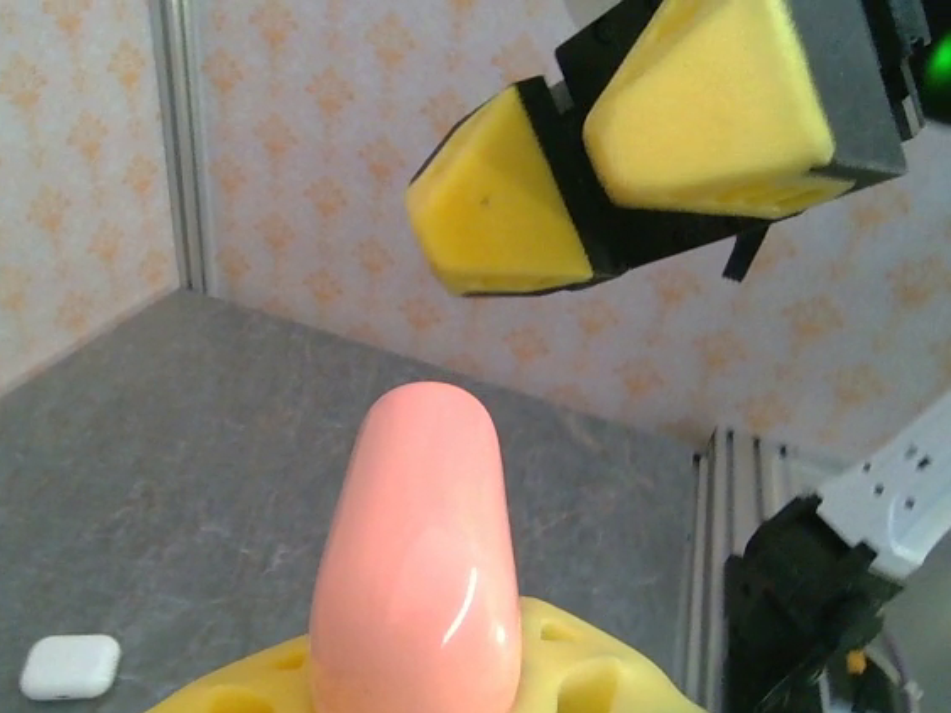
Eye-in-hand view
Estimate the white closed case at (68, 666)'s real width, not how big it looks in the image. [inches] 1.7 inches
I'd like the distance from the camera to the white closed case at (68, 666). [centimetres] 45.0 centimetres
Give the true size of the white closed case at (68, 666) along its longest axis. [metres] 0.061 metres
